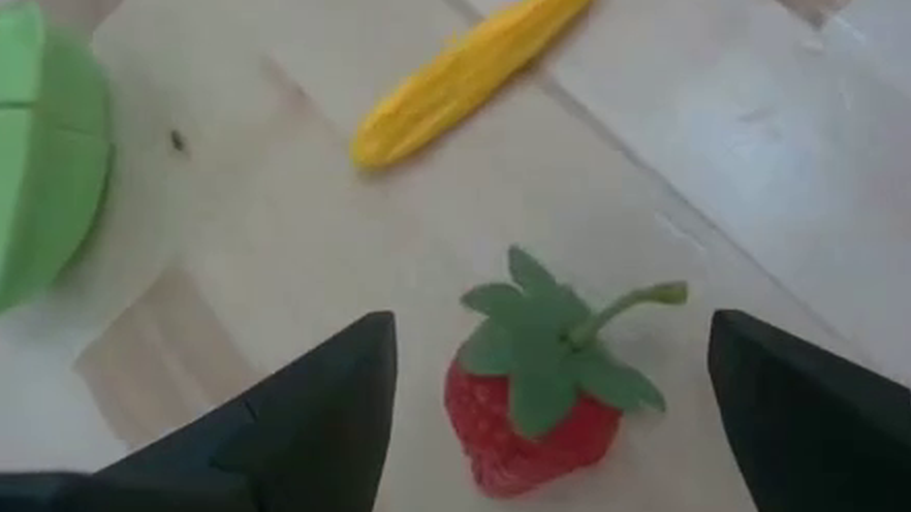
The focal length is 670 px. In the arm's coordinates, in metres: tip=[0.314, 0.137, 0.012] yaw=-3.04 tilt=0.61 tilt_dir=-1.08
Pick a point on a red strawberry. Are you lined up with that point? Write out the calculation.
Red strawberry: pixel (542, 393)
Spot straight below the gripper: (564, 336)
Error right in the image ≈ -0.002 m
Error up in the image ≈ -0.010 m
Image right, in the arm's axes = (cos(yaw), sin(yaw)) = (cos(-3.04), sin(-3.04)) = (-0.995, -0.101)
Image up, in the arm's axes = (-sin(yaw), cos(yaw)) = (0.101, -0.995)
Move = error right · image right + error up · image up = -0.002 · (-0.995, -0.101) + (-0.010) · (0.101, -0.995) = (0.001, 0.010) m
Goal = tip + move = (0.314, 0.137) + (0.001, 0.010) = (0.315, 0.147) m
Length of the move = √(0.001² + 0.010²) = 0.010 m
Lined up (within 0.02 m)? 0.010 < 0.02, so yes
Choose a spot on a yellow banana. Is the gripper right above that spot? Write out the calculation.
Yellow banana: pixel (455, 83)
Spot straight below the gripper: (564, 336)
Error right in the image ≈ -0.025 m
Error up in the image ≈ 0.056 m
Image right, in the arm's axes = (cos(yaw), sin(yaw)) = (cos(-3.04), sin(-3.04)) = (-0.995, -0.101)
Image up, in the arm's axes = (-sin(yaw), cos(yaw)) = (0.101, -0.995)
Move = error right · image right + error up · image up = -0.025 · (-0.995, -0.101) + 0.056 · (0.101, -0.995) = (0.031, -0.053) m
Goal = tip + move = (0.314, 0.137) + (0.031, -0.053) = (0.345, 0.084) m
Length of the move = √(0.031² + (-0.053)²) = 0.061 m
Lined up (within 0.02 m)? 0.061 ≥ 0.02, so no
